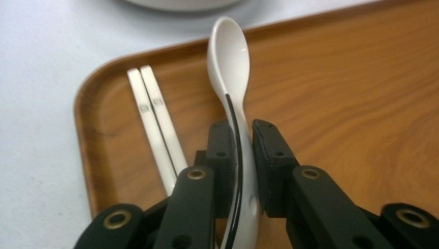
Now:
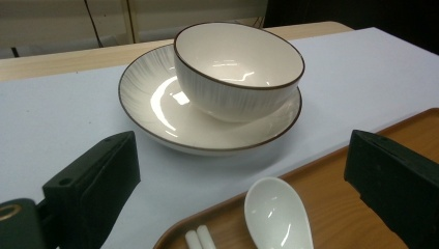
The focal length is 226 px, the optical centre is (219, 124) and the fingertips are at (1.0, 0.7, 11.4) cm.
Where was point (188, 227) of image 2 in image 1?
[131, 65]
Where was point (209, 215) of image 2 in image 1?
[155, 57]
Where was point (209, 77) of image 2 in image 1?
out of view
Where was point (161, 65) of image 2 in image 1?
out of view
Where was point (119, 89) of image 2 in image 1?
out of view
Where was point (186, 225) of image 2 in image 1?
[128, 63]
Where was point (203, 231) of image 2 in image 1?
[147, 71]
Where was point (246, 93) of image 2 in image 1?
out of view
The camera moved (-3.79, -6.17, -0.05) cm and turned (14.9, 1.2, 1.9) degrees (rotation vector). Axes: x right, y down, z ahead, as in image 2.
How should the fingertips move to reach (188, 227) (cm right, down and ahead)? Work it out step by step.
Match in image 1: (131, 65)
Lens distortion: small
Without the rotation = (131, 65) rotated by (-14.9, -1.2, -1.9) degrees = (127, 128)
Parallax in y = 128 - 227 = -99 px
Pixels from centre = 128 - 124 = 4 px
Depth = (focal length * move down - pixels from centre * move ahead) / parallax = (226 * (-6.17) - 4 * (-0.05)) / (-99) = (-1394.42 - (-0.2)) / (-99) = -1394.22 / (-99) = 14.1 cm
Right of the camera = (x - centre x) * depth / focal length = (188 - 219) * 14.1 / 226 = -1.9 cm
Down from the camera = (y - centre y) * depth / focal length = (227 - 124) * 14.1 / 226 = 6.4 cm
From the fingertips = (right, down, depth) - fingertips = (-1.9, 6.4, 14.1) - (1.0, 0.7, 11.4) = (-2.9, 5.7, 2.7) cm
Would the fingertips close on that exact spot? no
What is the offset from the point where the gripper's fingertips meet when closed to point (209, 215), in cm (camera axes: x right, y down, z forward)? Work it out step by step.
Match in image 1: (155, 57)
Lens distortion: small
Without the rotation = (155, 57) rotated by (-14.9, -1.2, -1.9) degrees = (151, 120)
Parallax in y = 120 - 215 = -95 px
Pixels from centre = 120 - 124 = -4 px
Depth = (focal length * move down - pixels from centre * move ahead) / parallax = (226 * (-6.17) - (-4) * (-0.05)) / (-95) = (-1394.42 - 0.2) / (-95) = -1394.62 / (-95) = 14.7 cm
Right of the camera = (x - centre x) * depth / focal length = (209 - 219) * 14.7 / 226 = -0.7 cm
Down from the camera = (y - centre y) * depth / focal length = (215 - 124) * 14.7 / 226 = 5.9 cm
From the fingertips = (right, down, depth) - fingertips = (-0.7, 5.9, 14.7) - (1.0, 0.7, 11.4) = (-1.7, 5.2, 3.3) cm
Would the fingertips close on that exact spot? no
